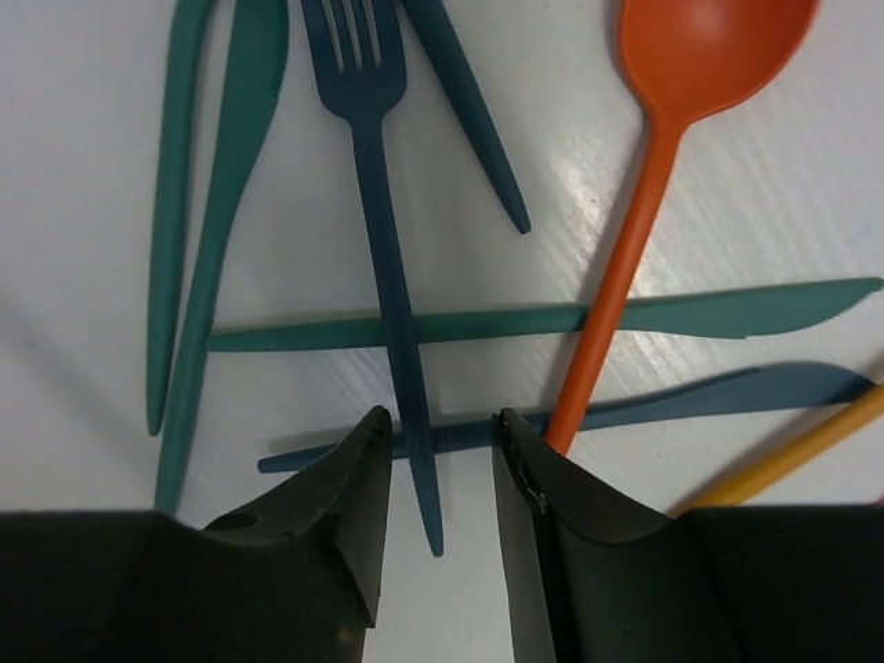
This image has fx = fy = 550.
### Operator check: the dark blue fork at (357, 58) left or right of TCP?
Left

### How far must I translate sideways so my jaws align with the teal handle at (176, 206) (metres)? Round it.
0.07 metres left

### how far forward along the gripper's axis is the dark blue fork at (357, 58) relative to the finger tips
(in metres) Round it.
Approximately 0.06 metres

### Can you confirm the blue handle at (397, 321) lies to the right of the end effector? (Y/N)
N

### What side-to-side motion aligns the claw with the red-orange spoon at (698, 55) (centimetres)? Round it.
6 centimetres right

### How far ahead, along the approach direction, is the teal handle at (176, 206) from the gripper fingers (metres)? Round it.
Approximately 0.05 metres

